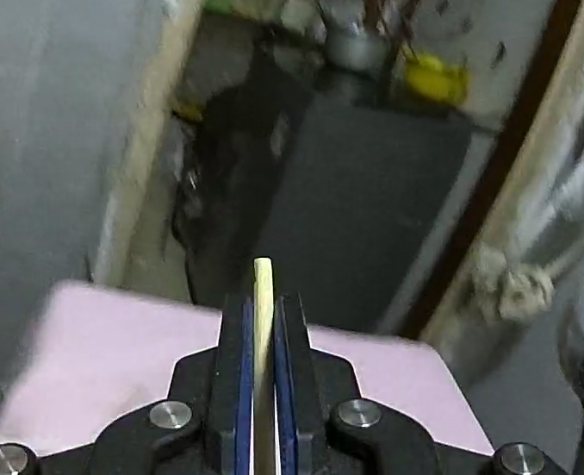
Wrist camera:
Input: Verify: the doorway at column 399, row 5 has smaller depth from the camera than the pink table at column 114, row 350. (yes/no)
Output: no
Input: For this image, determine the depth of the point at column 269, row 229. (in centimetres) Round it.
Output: It's roughly 128 cm from the lens.
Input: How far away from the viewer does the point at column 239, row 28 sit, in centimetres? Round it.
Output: It's roughly 188 cm from the lens.
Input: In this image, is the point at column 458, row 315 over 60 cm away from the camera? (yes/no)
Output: yes
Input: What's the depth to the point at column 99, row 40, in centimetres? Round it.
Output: Somewhere near 65 cm.
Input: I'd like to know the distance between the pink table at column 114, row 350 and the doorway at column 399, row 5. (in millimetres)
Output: About 1781 mm apart.
